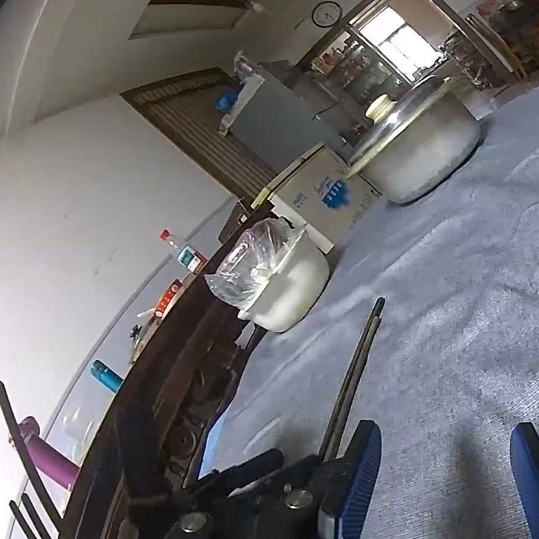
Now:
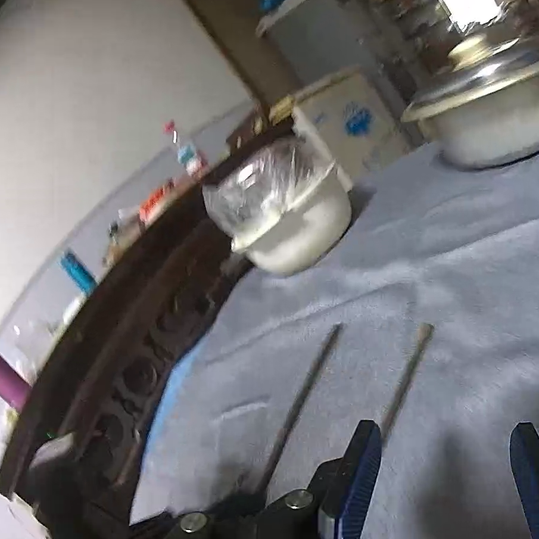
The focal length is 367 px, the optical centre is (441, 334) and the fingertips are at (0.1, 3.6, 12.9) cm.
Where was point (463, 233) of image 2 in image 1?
[402, 250]
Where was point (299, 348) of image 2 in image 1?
[301, 374]
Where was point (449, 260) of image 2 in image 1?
[391, 271]
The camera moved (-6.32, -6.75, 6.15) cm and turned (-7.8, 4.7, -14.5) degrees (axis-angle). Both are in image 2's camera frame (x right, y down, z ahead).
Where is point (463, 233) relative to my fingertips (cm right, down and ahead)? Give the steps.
In image 1: (402, 250)
Lens distortion: small
Without the rotation = (402, 250) rotated by (7.8, -4.7, 14.5) degrees = (399, 183)
Parallax in x = 399 - 463 = -64 px
Pixels from centre = 399 - 441 = -42 px
Depth = (focal length × move right - pixels from centre × move ahead) / parallax = (367 × (-6.32) - (-42) × 6.15) / (-64) = (-2319.44 - (-258.3)) / (-64) = -2061.14 / (-64) = 32.2 cm
Right of the camera ≈ 1.9 cm
Down from the camera ≈ -9.1 cm
Offset = (right, down, depth) - fingertips = (1.9, -9.1, 32.2) - (0.1, 3.6, 12.9) = (1.8, -12.7, 19.3) cm
Between the fingers? no
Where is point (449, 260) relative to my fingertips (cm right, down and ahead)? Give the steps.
In image 1: (391, 271)
Lens distortion: small
Without the rotation = (391, 271) rotated by (7.8, -4.7, 14.5) degrees = (383, 202)
Parallax in x = 383 - 449 = -66 px
Pixels from centre = 383 - 441 = -58 px
Depth = (focal length × move right - pixels from centre × move ahead) / parallax = (367 × (-6.32) - (-58) × 6.15) / (-66) = (-2319.44 - (-356.7)) / (-66) = -1962.74 / (-66) = 29.7 cm
Right of the camera = (x - centre x) × depth / focal length = (449 - 441) × 29.7 / 367 = 0.6 cm
Down from the camera = (y - centre y) × depth / focal length = (260 - 334) × 29.7 / 367 = -6.0 cm
Offset = (right, down, depth) - fingertips = (0.6, -6.0, 29.7) - (0.1, 3.6, 12.9) = (0.5, -9.6, 16.8) cm
Between the fingers? no
